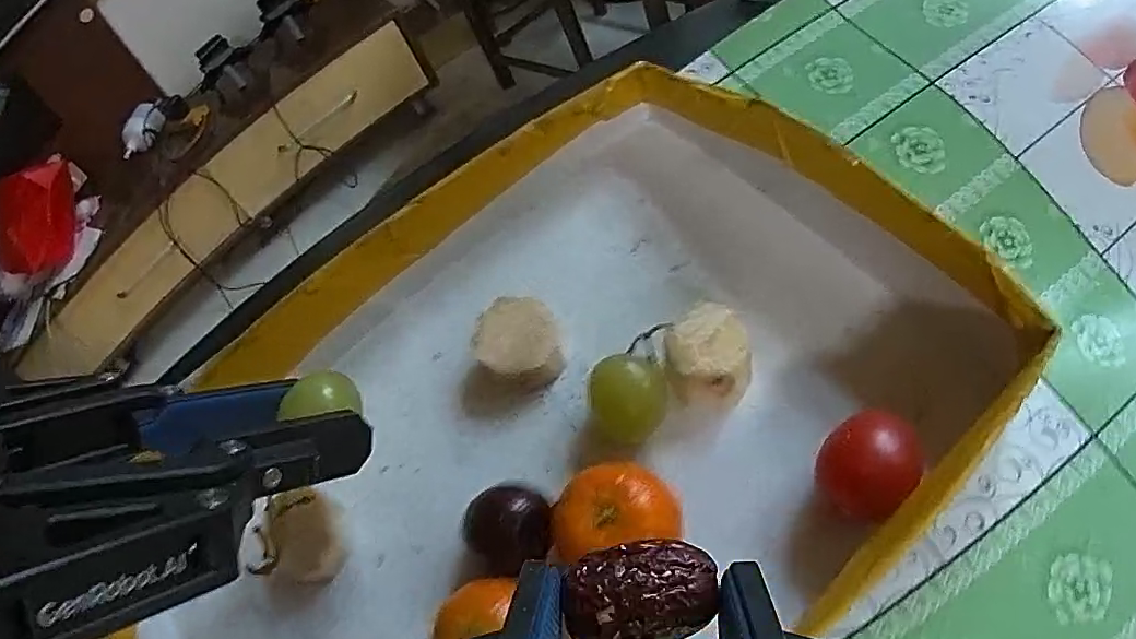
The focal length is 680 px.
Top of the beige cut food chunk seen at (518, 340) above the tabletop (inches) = 0.9
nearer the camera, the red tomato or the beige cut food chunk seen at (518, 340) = red tomato
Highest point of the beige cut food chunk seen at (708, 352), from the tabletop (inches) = 1.0
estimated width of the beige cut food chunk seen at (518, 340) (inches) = 1.2
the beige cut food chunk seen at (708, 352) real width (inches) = 1.0
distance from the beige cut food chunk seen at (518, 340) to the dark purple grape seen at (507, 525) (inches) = 2.5
